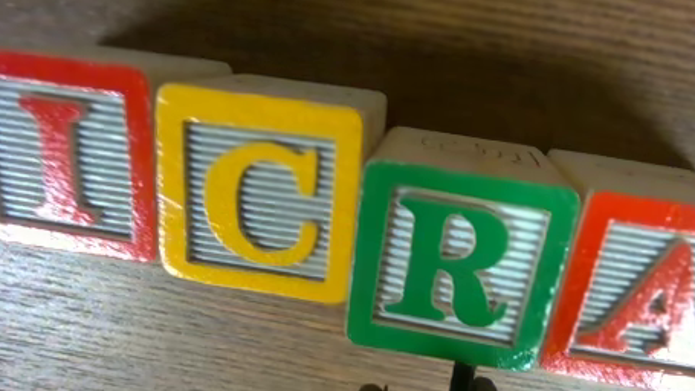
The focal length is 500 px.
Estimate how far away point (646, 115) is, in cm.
9.2
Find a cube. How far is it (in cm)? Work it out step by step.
Position in the image: (469, 203)
Opposite edges: (357, 233), (562, 264)
Apparent size = √((562 − 357)² + (264 − 233)²) = 207 px
True size ≈ 2.9 cm
Distance from the camera = focal length × true size / apparent size = 500 × 2.9 / 207 = 7.0 cm
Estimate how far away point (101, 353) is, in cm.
12.2
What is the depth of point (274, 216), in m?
0.07
